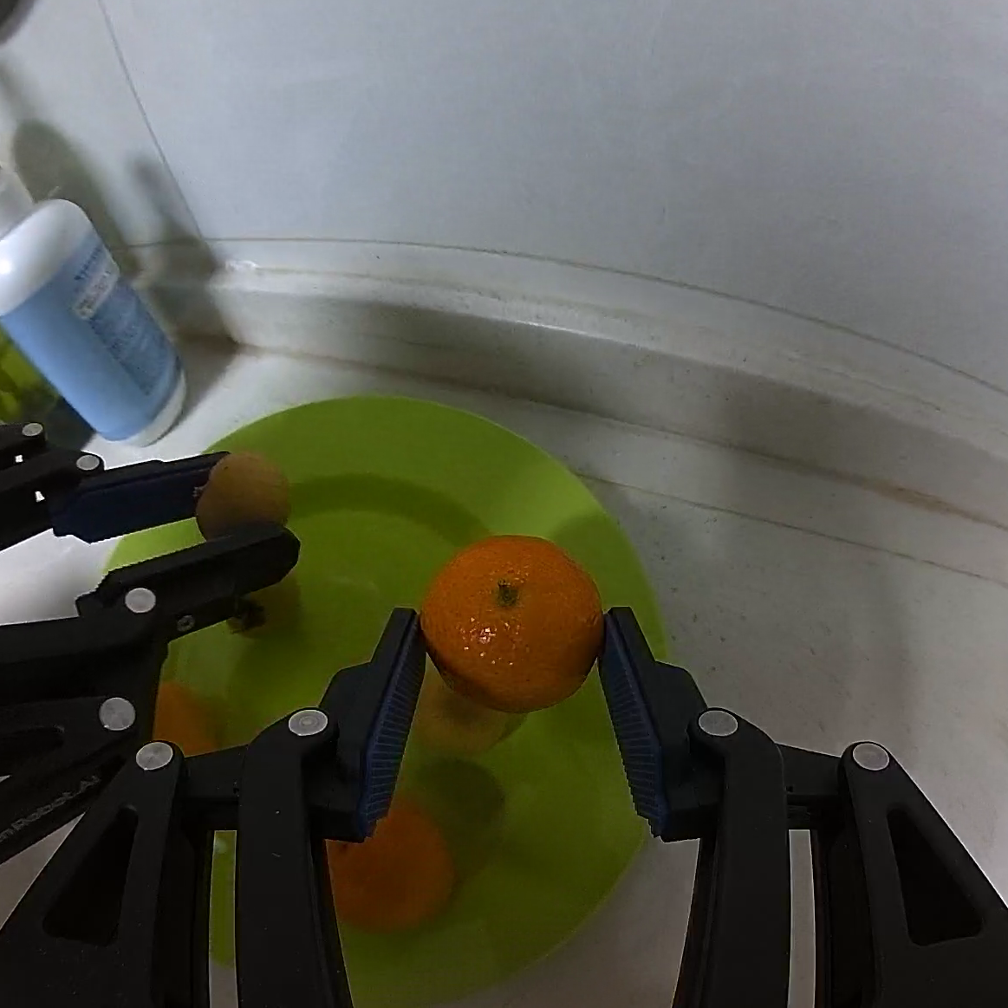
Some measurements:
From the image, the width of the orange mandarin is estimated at four centimetres.
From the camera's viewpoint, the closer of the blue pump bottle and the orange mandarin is the orange mandarin.
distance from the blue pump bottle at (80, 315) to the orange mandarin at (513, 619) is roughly twenty-one centimetres
